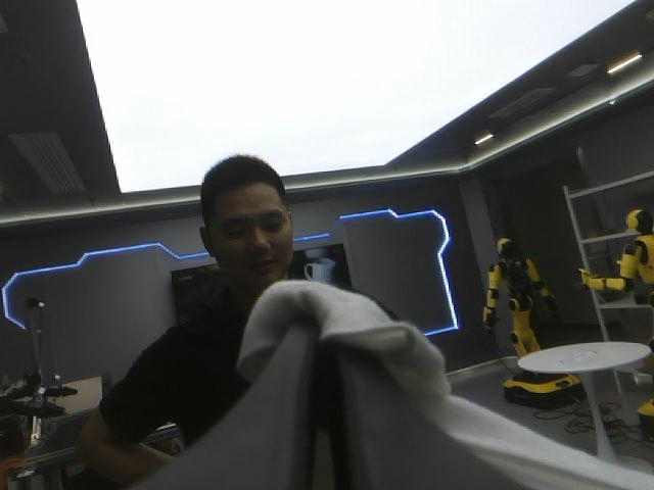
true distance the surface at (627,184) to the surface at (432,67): 241 cm.
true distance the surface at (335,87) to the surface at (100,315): 323 cm.
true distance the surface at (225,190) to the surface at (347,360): 89 cm.
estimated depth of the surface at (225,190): 96 cm.
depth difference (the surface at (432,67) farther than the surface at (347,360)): 314 cm.
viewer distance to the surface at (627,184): 447 cm.
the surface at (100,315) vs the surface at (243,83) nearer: The surface at (243,83).
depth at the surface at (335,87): 327 cm.
